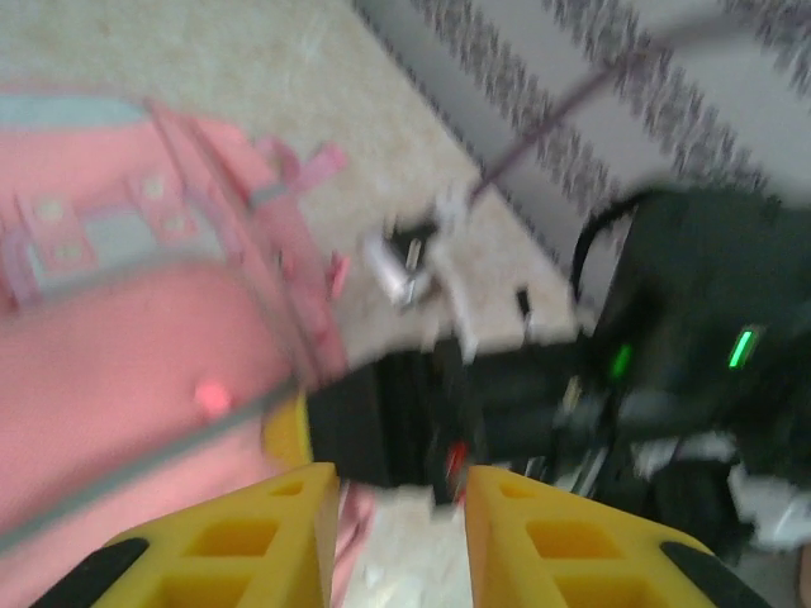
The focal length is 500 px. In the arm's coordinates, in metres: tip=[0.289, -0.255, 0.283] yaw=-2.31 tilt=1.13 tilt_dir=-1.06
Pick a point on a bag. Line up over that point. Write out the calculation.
Bag: at (115, 381)
Spot straight below the gripper: (141, 582)
Offset right in the picture ~ -0.048 m
Offset up in the picture ~ 0.084 m
Picture right, in the arm's axes = (cos(yaw), sin(yaw)) = (cos(-2.31), sin(-2.31)) = (-0.674, -0.739)
Picture up, in the arm's axes = (-sin(yaw), cos(yaw)) = (0.739, -0.674)
Move = offset right * picture right + offset up * picture up = -0.048 * (-0.674, -0.739) + 0.084 * (0.739, -0.674) = (0.094, -0.021) m
New position = tip + move = (0.289, -0.255) + (0.094, -0.021) = (0.383, -0.276) m
Length of the move = sqrt(0.094**2 + (-0.021)**2) = 0.096 m
Lined up already (within 0.02 m)? 0.096 >= 0.02, so no
